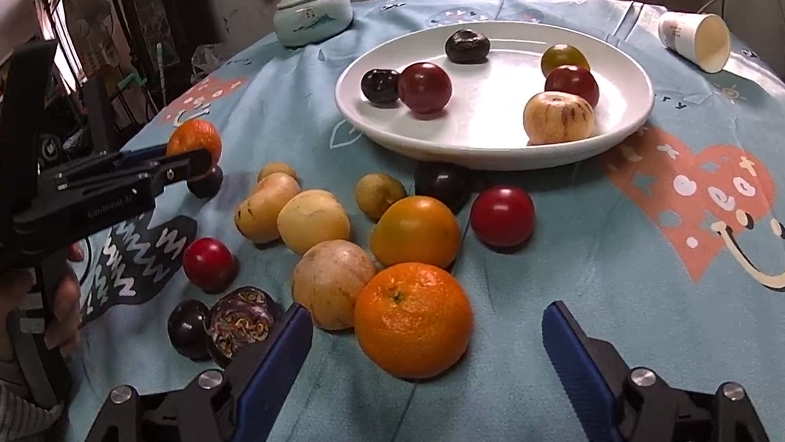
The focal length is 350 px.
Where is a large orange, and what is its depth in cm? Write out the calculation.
Location: (411, 314)
Opposite edges: (354, 320), (472, 320)
Apparent size = 472 - 354 = 118 px
Physical size: about 4.4 cm
Depth = focal length * physical size / apparent size = 350 * 4.4 / 118 = 13.1 cm
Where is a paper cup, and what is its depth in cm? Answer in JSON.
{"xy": [699, 39], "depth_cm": 26.5}
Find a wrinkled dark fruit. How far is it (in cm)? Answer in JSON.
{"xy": [465, 46], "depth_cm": 31.4}
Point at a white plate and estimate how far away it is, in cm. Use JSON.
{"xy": [478, 131], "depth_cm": 24.0}
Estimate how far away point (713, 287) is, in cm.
13.1
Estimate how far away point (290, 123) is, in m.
0.30
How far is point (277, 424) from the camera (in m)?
0.12
